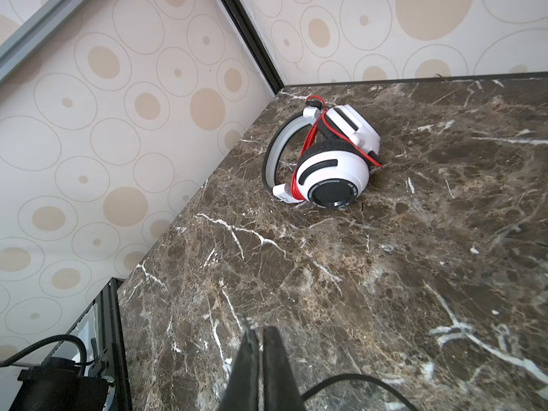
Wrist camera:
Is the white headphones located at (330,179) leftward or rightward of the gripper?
right
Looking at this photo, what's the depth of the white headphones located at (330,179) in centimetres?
29.5
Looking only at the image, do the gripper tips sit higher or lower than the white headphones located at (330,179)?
lower
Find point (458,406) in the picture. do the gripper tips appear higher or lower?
higher
